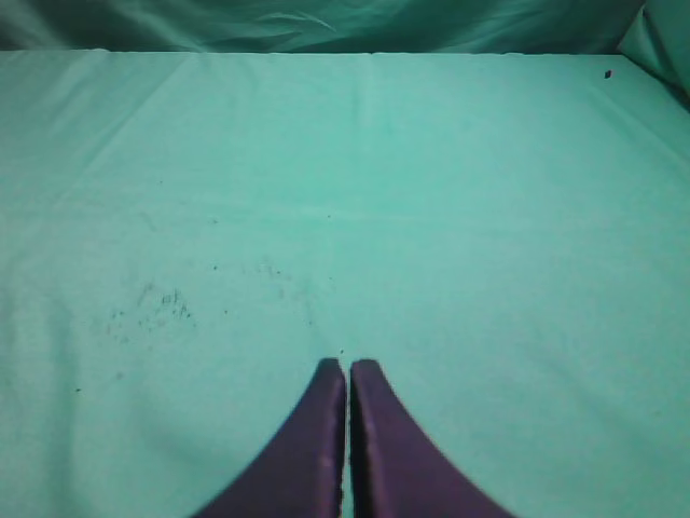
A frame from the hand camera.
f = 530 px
Is the point at (473, 416) nearer to the camera than the point at (413, 326), or the other way round?
the point at (473, 416)

In terms of distance to the camera, which is greater: the point at (573, 152) or the point at (174, 365)?
the point at (573, 152)

Camera-wise, the point at (73, 24) or the point at (169, 453), which is closer?
the point at (169, 453)

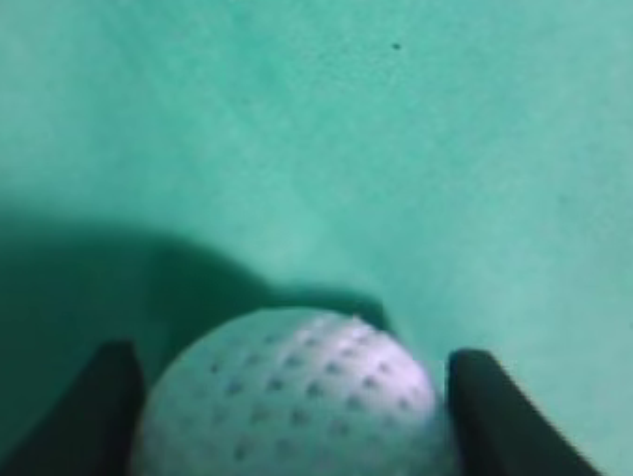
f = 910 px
In terms of distance to the camera, which is greater: the point at (441, 357) or the point at (165, 452)?
the point at (441, 357)

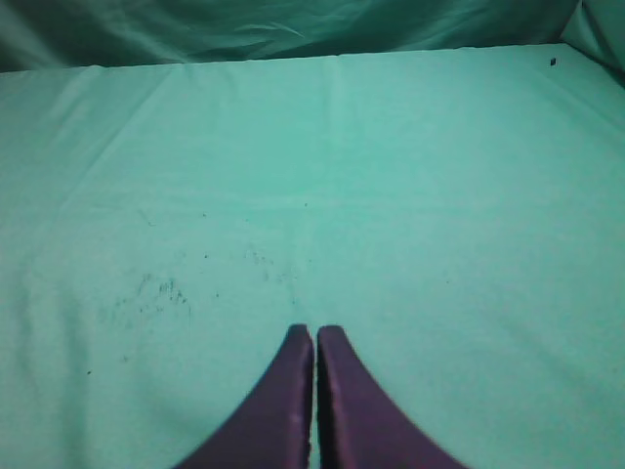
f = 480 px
In terms of distance to the camera, which is greater: the point at (160, 274) or the point at (555, 438)?
the point at (160, 274)

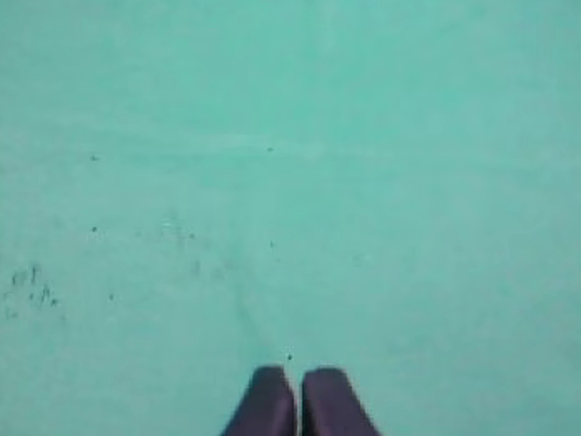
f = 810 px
In terms of distance to the camera, which is greater: the point at (432, 75) or the point at (141, 383)?
the point at (432, 75)

